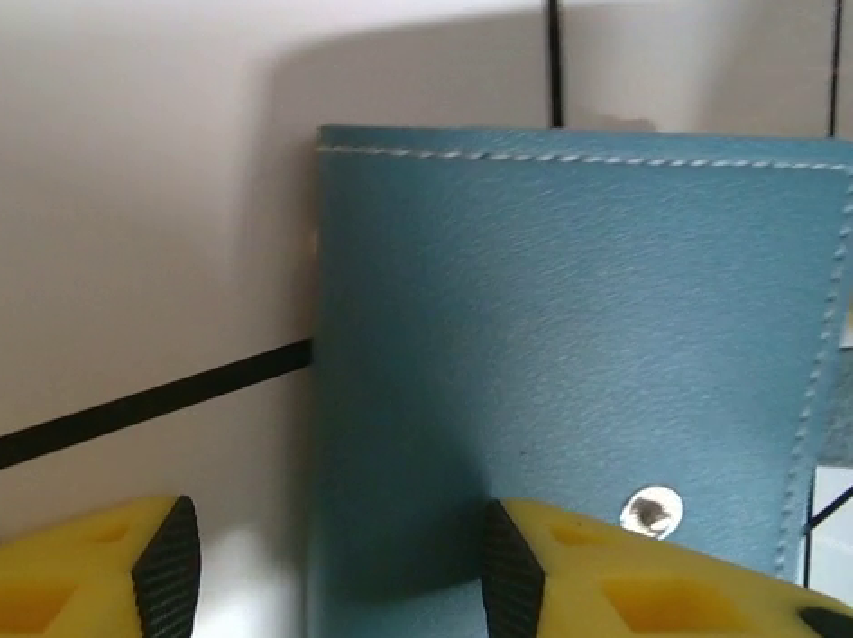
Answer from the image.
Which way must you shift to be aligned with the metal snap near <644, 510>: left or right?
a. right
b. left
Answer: a
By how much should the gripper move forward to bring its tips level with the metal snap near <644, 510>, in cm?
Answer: 0.6 centimeters
